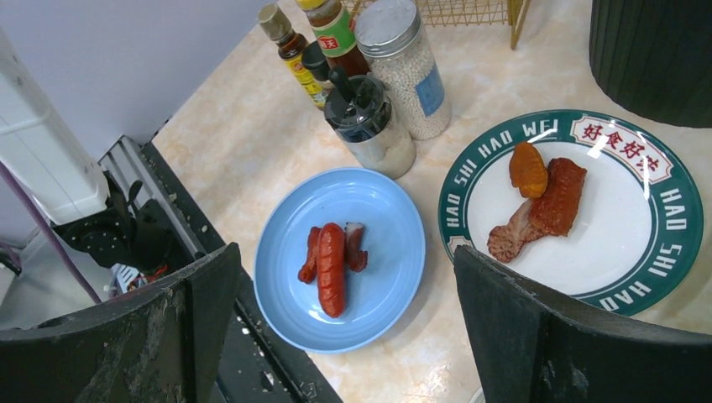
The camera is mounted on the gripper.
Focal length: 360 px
**Question:** quick q: the surface at x=388, y=333 under 20 cm from the cam?
**Answer:** No

**Question:** Please verify whether the lens is less than 50 cm from the surface at x=26, y=285.
**Answer:** No

**Question:** The surface at x=677, y=203 closer than 20 cm to the lens?
**Answer:** No

**Question:** In this picture, how far from the camera is the surface at x=182, y=155?
**Answer:** Looks like 59.8 cm.

